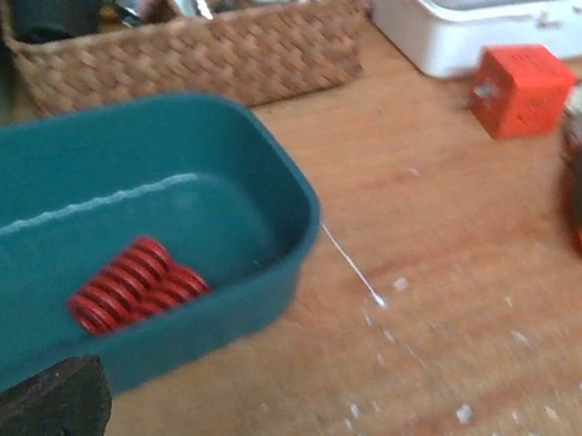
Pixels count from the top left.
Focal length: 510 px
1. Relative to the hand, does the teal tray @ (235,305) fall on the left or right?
Measured against the claw, the teal tray @ (235,305) lies left.
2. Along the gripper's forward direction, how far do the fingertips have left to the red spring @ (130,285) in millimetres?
Moving straight along its axis, the tool tip reaches the level of the red spring @ (130,285) after 144 millimetres.
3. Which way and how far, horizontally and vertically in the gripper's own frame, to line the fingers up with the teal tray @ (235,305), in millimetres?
In the tool frame, pointing the fingers straight at the teal tray @ (235,305) calls for a shift of 53 millimetres to the left and 73 millimetres down.
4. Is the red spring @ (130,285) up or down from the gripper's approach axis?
In gripper coordinates, the vertical direction toward the red spring @ (130,285) is down.
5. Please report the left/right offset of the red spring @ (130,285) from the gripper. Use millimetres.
Laterally, the red spring @ (130,285) lies away from the gripper tips by 114 millimetres to the left.
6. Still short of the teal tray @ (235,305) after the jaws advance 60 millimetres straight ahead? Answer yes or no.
Yes.
